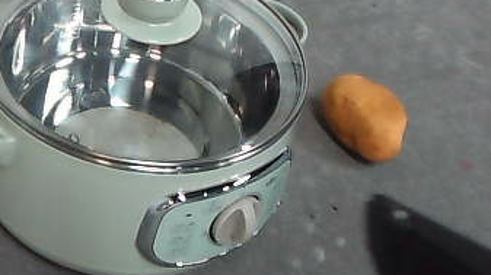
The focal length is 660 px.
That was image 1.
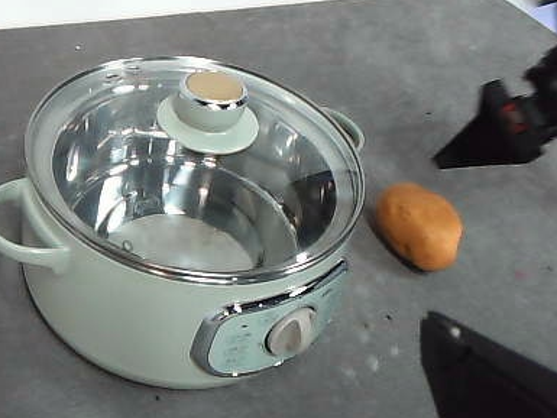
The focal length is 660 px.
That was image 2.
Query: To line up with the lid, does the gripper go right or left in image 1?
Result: Left
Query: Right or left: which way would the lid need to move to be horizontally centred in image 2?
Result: Right
